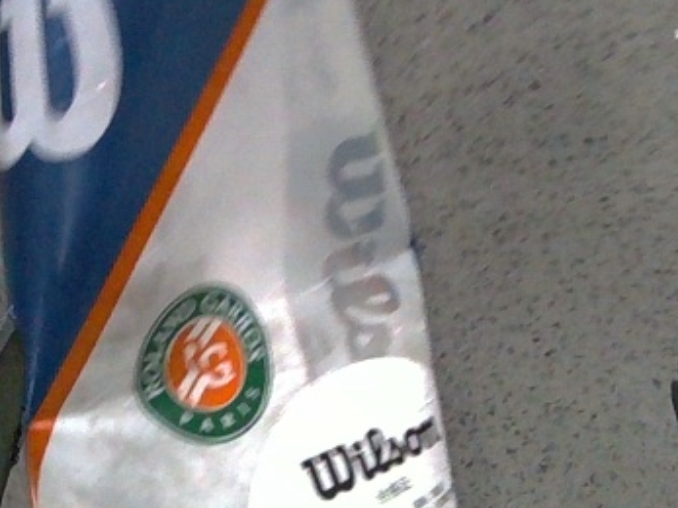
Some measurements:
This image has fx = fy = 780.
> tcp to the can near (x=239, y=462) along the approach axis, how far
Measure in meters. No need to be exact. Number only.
0.01
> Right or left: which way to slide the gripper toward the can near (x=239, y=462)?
left
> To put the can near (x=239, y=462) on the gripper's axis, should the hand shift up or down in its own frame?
down
